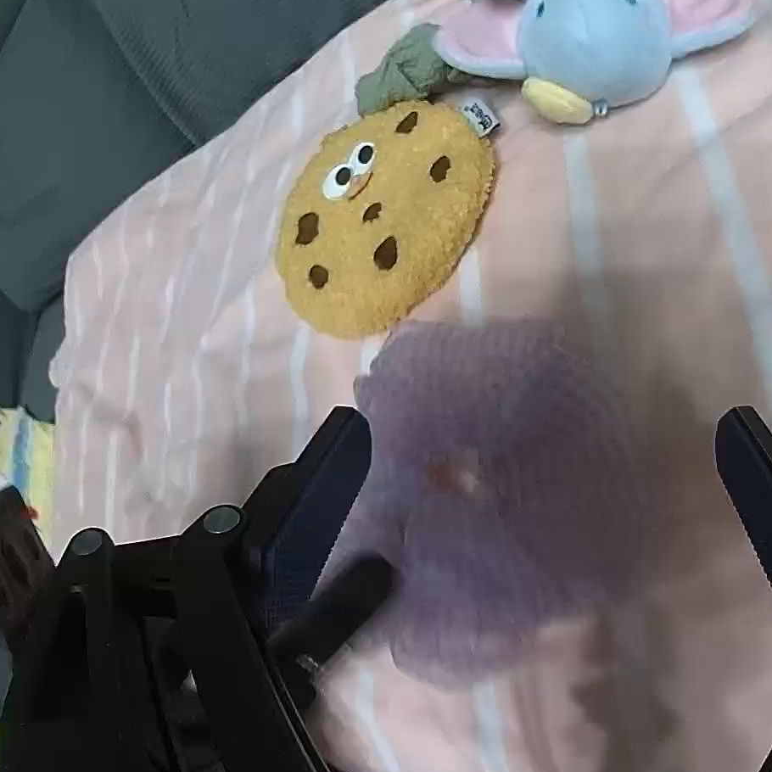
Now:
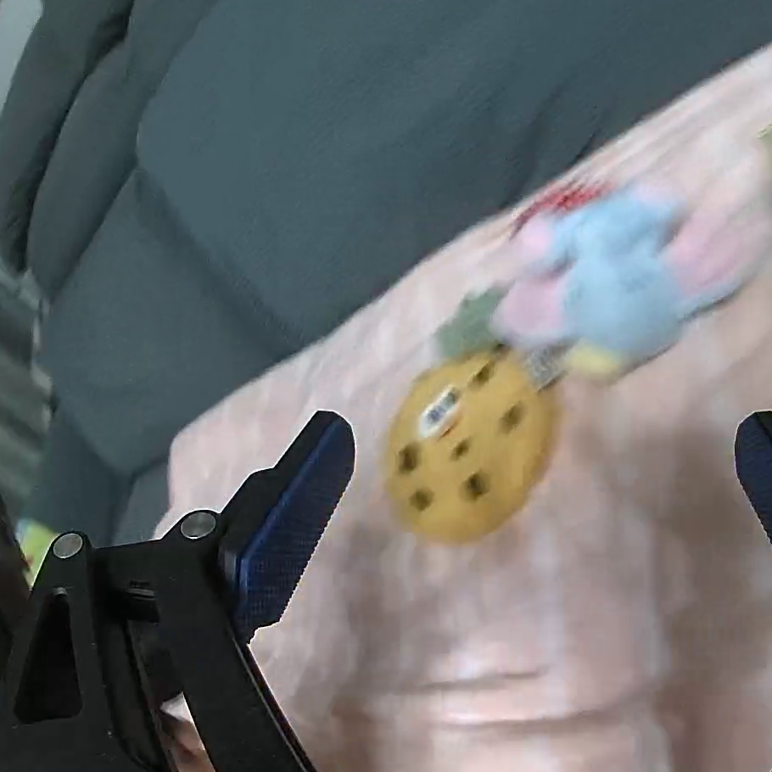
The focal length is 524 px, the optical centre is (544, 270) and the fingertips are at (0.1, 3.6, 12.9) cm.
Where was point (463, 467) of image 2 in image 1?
[374, 232]
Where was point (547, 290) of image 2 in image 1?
[498, 19]
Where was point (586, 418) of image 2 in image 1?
[539, 170]
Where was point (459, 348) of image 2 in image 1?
[380, 94]
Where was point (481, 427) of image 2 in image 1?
[400, 183]
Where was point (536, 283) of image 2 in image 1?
[485, 7]
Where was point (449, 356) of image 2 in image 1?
[367, 106]
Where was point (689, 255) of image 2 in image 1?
out of view
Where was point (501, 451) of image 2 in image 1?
[424, 210]
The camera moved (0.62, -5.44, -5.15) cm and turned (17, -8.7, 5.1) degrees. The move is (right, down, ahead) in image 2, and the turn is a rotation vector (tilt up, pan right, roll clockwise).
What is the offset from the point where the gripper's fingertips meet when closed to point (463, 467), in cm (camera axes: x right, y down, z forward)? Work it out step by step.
Same point in image 1: (374, 232)
Lens distortion: too large to triangulate
Depth: about 27.5 cm
Right of the camera: about -4.5 cm
Down from the camera: about 10.9 cm
From the fingertips = (right, down, depth) - fingertips = (-4.5, 10.9, 27.5) - (0.1, 3.6, 12.9) = (-4.6, 7.3, 14.6) cm
Between the fingers? no
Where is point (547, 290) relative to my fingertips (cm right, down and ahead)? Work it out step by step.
Same point in image 1: (498, 19)
Lens distortion: too large to triangulate
Depth: about 28.3 cm
Right of the camera = (x - centre x) * depth / focal length = (547 - 544) * 28.3 / 524 = 0.2 cm
Down from the camera = (y - centre y) * depth / focal length = (290 - 270) * 28.3 / 524 = 1.1 cm
From the fingertips = (right, down, depth) - fingertips = (0.2, 1.1, 28.3) - (0.1, 3.6, 12.9) = (0.1, -2.5, 15.4) cm
Between the fingers? no
